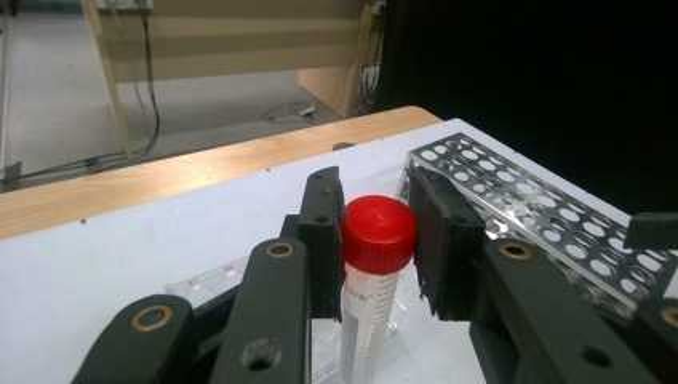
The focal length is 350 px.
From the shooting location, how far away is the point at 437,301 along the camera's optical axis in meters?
0.084

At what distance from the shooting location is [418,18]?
1.357m

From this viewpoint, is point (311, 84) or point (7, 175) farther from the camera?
point (311, 84)

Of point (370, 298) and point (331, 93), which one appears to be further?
point (331, 93)

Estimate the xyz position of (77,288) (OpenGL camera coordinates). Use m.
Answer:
(-0.212, -0.079, -0.280)

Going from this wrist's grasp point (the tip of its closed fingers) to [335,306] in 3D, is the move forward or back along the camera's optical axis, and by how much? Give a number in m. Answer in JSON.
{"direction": "back", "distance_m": 0.028}

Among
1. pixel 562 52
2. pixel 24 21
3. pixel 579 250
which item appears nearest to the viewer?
pixel 579 250

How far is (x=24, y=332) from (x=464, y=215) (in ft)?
1.053

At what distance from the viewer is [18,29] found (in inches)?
99.71

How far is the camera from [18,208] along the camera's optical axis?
14.13 inches

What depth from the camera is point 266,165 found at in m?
0.484

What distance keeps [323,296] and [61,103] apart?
2.309 meters

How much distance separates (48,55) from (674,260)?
121.74 inches

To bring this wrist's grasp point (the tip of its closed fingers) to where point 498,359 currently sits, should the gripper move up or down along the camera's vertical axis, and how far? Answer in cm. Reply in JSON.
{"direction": "down", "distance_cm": 3.1}

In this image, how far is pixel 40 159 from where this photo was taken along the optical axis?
144.5 centimetres

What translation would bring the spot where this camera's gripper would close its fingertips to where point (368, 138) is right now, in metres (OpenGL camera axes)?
(0.040, 0.092, -0.474)

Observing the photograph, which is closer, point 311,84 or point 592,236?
point 592,236

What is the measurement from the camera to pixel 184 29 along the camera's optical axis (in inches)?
51.87

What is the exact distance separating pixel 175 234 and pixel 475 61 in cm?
120.7

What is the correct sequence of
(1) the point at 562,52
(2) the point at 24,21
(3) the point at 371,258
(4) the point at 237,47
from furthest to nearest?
(2) the point at 24,21, (4) the point at 237,47, (1) the point at 562,52, (3) the point at 371,258

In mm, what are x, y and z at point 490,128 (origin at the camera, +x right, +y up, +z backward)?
(544, 228, -1245)

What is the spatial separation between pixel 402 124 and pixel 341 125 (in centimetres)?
11.9

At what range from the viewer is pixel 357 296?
4.18 inches

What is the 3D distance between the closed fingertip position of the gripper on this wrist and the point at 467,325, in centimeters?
25.0

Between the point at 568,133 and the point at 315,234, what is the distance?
3.870 feet

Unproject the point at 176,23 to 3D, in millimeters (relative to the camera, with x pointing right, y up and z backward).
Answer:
(-607, 631, -1289)

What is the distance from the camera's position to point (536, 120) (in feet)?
3.592
